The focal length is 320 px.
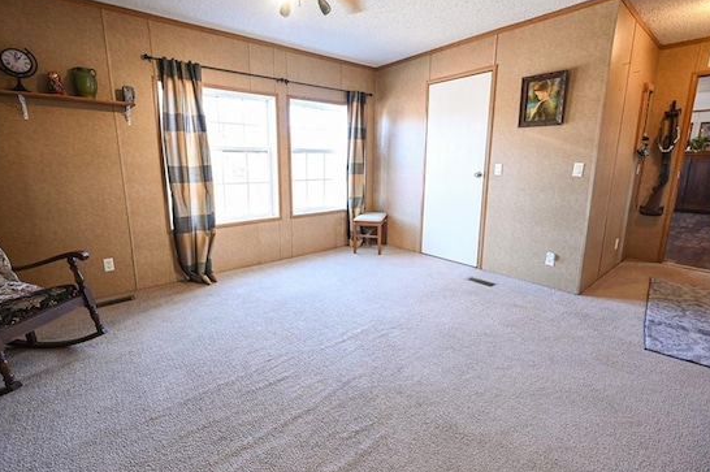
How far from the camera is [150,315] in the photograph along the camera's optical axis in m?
2.61

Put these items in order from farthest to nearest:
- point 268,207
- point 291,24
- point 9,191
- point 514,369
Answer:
point 268,207, point 291,24, point 9,191, point 514,369

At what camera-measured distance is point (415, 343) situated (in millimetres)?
2261

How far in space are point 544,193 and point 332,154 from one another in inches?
102

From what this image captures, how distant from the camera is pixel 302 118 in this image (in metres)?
4.01

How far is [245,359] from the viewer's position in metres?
2.08

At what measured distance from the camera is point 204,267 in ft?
10.8

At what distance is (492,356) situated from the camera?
213 cm

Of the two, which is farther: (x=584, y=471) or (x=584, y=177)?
(x=584, y=177)

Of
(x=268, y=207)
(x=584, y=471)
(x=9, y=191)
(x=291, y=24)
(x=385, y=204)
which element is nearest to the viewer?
(x=584, y=471)

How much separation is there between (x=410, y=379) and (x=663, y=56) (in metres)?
4.71

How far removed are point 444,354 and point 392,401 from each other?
57 cm

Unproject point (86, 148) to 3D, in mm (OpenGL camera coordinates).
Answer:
(-2281, 746, -2657)

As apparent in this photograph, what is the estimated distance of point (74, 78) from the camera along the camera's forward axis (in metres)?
2.48

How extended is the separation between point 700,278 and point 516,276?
197 cm

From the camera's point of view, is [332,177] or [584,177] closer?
[584,177]

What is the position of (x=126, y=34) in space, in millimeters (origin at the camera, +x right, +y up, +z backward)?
(-1989, 1762, -2690)

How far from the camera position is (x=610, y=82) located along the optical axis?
269 centimetres

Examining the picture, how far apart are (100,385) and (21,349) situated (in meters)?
0.84

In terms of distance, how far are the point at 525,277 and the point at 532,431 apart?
2.07 m

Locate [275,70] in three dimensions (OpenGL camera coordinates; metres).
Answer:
(-0.91, 1.87, -3.55)

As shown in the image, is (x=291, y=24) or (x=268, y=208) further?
(x=268, y=208)

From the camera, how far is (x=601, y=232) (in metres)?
3.27
